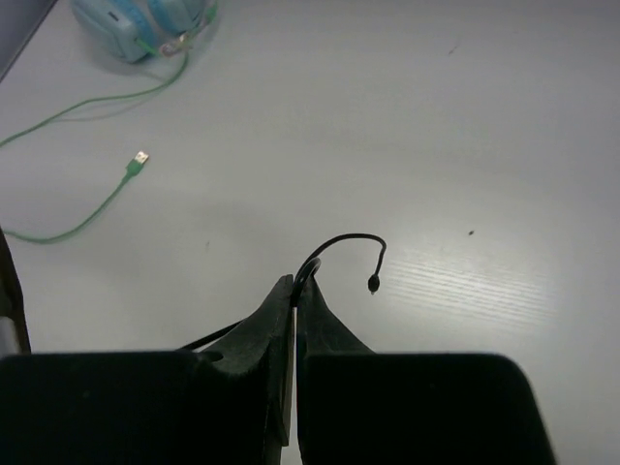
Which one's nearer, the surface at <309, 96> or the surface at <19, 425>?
surface at <19, 425>
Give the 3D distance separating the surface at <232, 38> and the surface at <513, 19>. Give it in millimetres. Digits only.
372
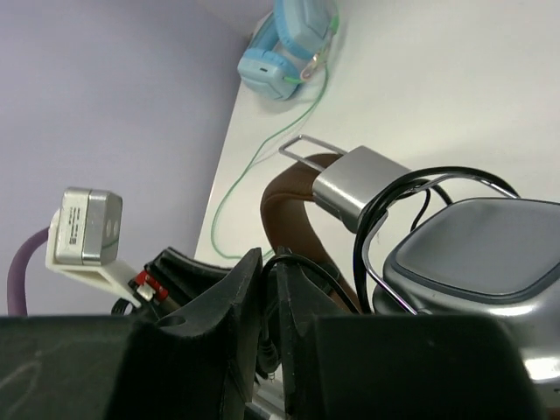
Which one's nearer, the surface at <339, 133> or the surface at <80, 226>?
surface at <80, 226>
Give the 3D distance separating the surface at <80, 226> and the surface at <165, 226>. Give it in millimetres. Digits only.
563
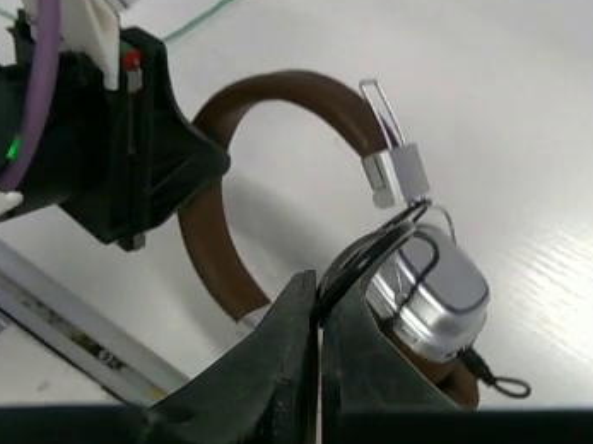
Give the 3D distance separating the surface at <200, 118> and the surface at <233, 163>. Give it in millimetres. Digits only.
104
